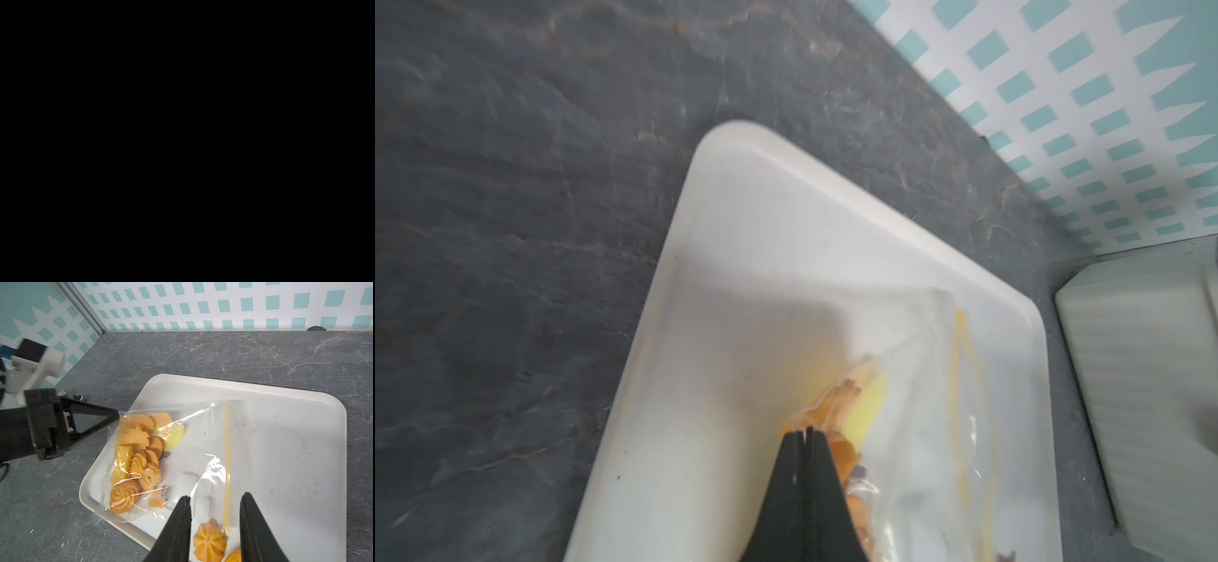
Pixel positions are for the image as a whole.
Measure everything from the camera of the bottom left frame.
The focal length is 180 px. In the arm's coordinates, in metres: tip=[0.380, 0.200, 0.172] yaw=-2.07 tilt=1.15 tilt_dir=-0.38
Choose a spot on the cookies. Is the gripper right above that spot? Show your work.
Cookies: pixel (137, 453)
Going straight down, the gripper lands at: (246, 537)
Error right in the picture ≈ -0.156 m
Error up in the picture ≈ 0.103 m
Picture right, in the arm's axes = (cos(yaw), sin(yaw)) = (cos(-2.07), sin(-2.07)) = (-0.479, -0.878)
Picture up, in the arm's axes = (-sin(yaw), cos(yaw)) = (0.878, -0.479)
Move = error right × picture right + error up × picture up = -0.156 × (-0.479, -0.878) + 0.103 × (0.878, -0.479) = (0.165, 0.088) m
Target = tip + move = (0.380, 0.200) + (0.165, 0.088) = (0.545, 0.288) m
Distance to move = √(0.165² + 0.088²) = 0.187 m
Lined up (within 0.02 m)? 0.187 ≥ 0.02, so no
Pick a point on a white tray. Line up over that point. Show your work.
White tray: pixel (292, 447)
Going straight down, the gripper lands at: (246, 537)
Error right in the picture ≈ 0.080 m
Error up in the picture ≈ 0.100 m
Picture right, in the arm's axes = (cos(yaw), sin(yaw)) = (cos(-2.07), sin(-2.07)) = (-0.479, -0.878)
Picture up, in the arm's axes = (-sin(yaw), cos(yaw)) = (0.878, -0.479)
Move = error right × picture right + error up × picture up = 0.080 × (-0.479, -0.878) + 0.100 × (0.878, -0.479) = (0.049, -0.118) m
Target = tip + move = (0.380, 0.200) + (0.049, -0.118) = (0.429, 0.082) m
Distance to move = √(0.049² + (-0.118)²) = 0.128 m
Already lined up (within 0.02 m)? 0.128 ≥ 0.02, so no
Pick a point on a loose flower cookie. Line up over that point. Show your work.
Loose flower cookie: pixel (209, 543)
Going straight down, the gripper lands at: (246, 537)
Error right in the picture ≈ -0.044 m
Error up in the picture ≈ -0.006 m
Picture right, in the arm's axes = (cos(yaw), sin(yaw)) = (cos(-2.07), sin(-2.07)) = (-0.479, -0.878)
Picture up, in the arm's axes = (-sin(yaw), cos(yaw)) = (0.878, -0.479)
Move = error right × picture right + error up × picture up = -0.044 × (-0.479, -0.878) + (-0.006) × (0.878, -0.479) = (0.016, 0.042) m
Target = tip + move = (0.380, 0.200) + (0.016, 0.042) = (0.396, 0.242) m
Distance to move = √(0.016² + 0.042²) = 0.045 m
Already lined up (within 0.02 m)? 0.045 ≥ 0.02, so no
